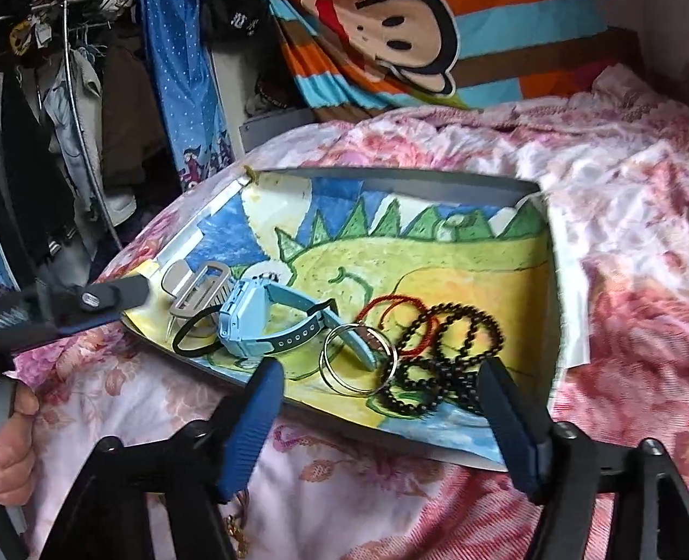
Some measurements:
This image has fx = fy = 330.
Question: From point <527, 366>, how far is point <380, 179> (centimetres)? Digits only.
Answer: 24.2

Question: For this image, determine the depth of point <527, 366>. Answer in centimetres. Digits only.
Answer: 17.1

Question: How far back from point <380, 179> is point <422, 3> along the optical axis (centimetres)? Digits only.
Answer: 70.9

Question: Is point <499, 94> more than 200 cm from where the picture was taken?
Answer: no

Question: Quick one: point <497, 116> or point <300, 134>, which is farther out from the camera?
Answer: point <497, 116>

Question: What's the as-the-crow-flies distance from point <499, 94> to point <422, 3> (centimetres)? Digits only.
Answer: 54.3

